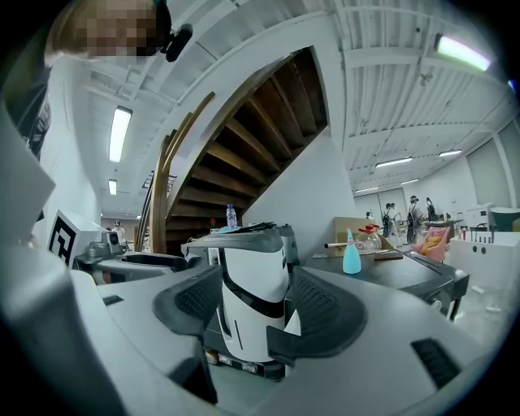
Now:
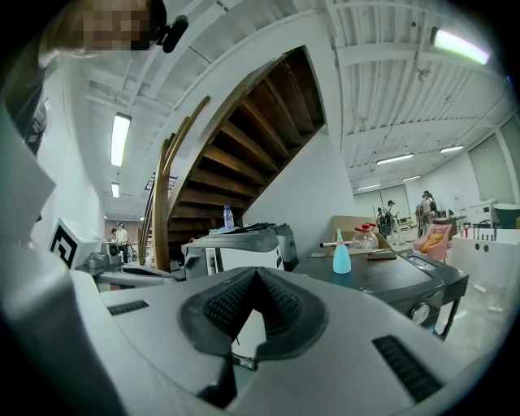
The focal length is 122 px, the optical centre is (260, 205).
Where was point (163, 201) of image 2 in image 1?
[162, 198]
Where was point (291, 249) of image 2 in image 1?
[293, 250]
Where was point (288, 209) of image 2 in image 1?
[289, 209]
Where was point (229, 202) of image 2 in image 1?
[230, 201]
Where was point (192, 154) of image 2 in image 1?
[194, 151]
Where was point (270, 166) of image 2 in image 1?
[273, 166]
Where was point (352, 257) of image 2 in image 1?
[361, 257]
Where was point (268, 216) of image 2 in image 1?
[268, 217]
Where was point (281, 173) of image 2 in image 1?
[283, 173]
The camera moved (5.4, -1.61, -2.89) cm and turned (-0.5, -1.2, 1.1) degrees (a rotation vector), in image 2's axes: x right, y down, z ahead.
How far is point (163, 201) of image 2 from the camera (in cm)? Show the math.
Match in image 1: (162, 198)
Lens distortion: too large to triangulate
Estimated depth ≈ 124.7 cm
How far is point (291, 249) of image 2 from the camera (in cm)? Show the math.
Match in image 1: (293, 250)
Lens distortion: small
Corrected for the turn = (293, 250) rotated by (0.5, 1.2, -1.1) degrees = (297, 248)
Disparity in x = 297 − 291 = 6 px, too small to triangulate
Estimated depth ≈ 138.6 cm
